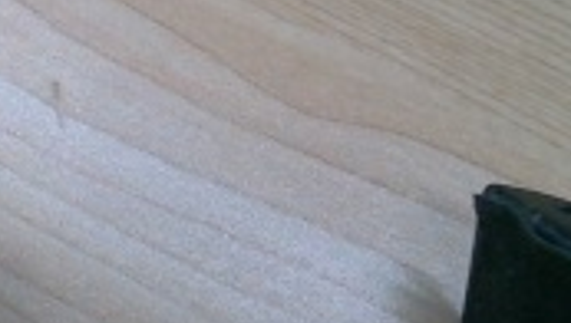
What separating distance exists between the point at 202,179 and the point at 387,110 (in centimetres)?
3.5

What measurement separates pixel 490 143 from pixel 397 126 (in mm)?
15

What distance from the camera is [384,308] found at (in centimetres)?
11.0

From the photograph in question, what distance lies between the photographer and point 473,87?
0.135m

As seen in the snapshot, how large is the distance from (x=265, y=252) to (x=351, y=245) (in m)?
0.013

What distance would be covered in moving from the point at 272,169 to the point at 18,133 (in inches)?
1.67

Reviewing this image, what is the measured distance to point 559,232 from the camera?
0.081 m

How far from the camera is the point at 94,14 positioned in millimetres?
129

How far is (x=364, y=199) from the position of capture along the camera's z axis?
119 mm

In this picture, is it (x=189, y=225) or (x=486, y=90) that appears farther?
(x=486, y=90)

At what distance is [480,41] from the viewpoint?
14.1 centimetres

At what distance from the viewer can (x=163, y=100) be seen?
122mm

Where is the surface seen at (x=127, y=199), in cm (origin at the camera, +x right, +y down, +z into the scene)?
(-2.5, 0.6, 11.1)

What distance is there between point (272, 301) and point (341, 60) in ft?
0.157

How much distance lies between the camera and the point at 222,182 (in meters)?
0.116

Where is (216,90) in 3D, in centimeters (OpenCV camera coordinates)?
(-1.2, -1.2, 12.5)

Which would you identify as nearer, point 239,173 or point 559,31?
point 239,173

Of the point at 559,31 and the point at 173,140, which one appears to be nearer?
the point at 173,140

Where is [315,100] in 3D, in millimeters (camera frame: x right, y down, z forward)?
(4, -10, 127)

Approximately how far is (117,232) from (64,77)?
31 mm

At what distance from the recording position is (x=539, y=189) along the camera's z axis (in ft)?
0.415
